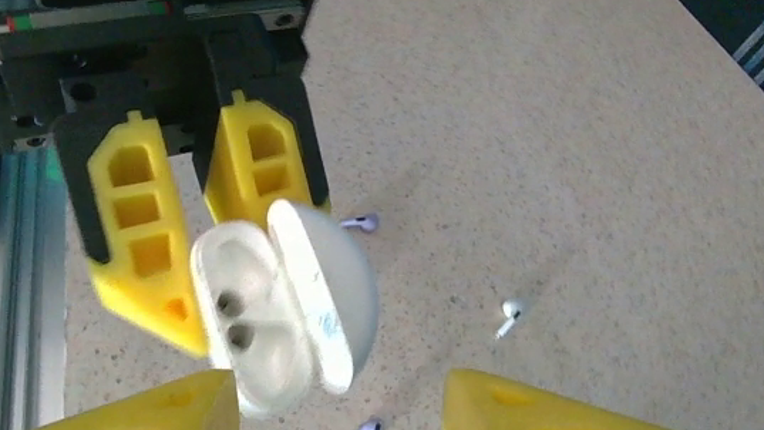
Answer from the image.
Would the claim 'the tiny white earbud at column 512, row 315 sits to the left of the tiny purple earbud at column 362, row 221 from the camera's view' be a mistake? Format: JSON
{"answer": "yes"}
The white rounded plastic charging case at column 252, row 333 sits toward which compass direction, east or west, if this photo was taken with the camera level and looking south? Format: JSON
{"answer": "east"}
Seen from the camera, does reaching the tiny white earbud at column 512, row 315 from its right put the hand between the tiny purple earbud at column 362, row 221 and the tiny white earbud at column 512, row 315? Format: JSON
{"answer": "no"}
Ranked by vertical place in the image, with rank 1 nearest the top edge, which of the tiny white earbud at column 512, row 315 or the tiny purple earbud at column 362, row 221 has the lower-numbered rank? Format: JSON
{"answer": "the tiny purple earbud"}
